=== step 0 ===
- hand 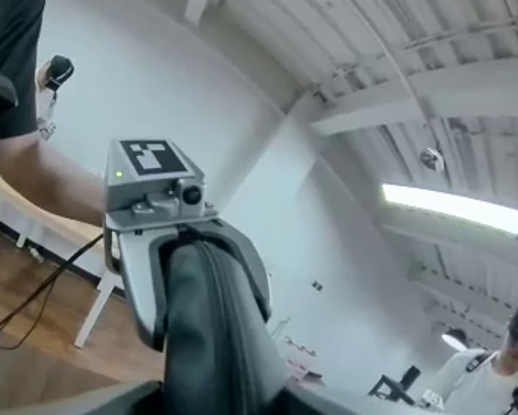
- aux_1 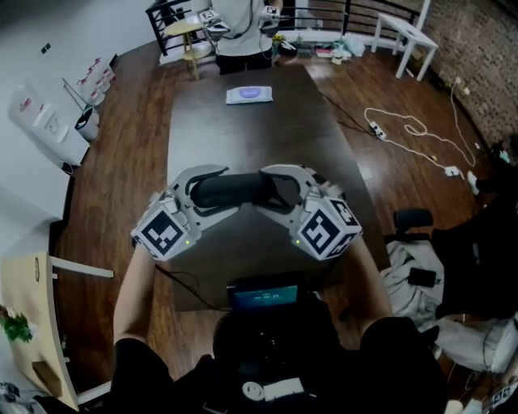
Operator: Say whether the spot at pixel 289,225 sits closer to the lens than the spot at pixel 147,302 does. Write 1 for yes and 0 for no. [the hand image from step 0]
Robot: 0
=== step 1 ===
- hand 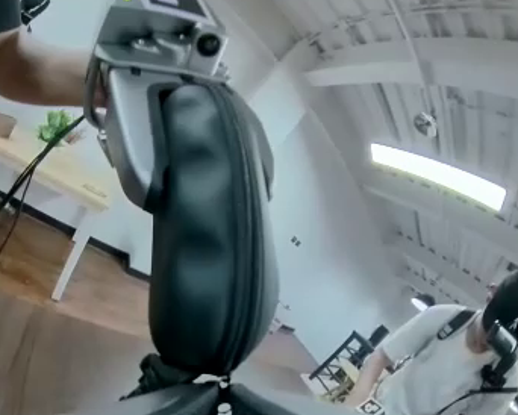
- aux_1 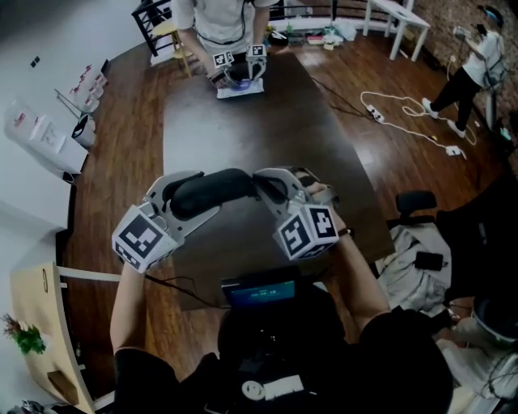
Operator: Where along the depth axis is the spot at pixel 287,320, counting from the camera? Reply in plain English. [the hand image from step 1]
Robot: That's 3.69 meters.
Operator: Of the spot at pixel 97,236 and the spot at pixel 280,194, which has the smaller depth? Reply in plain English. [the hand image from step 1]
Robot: Looks like the spot at pixel 97,236.
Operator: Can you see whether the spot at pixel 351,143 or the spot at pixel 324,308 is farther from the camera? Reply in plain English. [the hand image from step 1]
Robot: Probably the spot at pixel 324,308.
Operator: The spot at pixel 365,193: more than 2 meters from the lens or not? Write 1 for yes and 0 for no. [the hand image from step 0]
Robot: 1
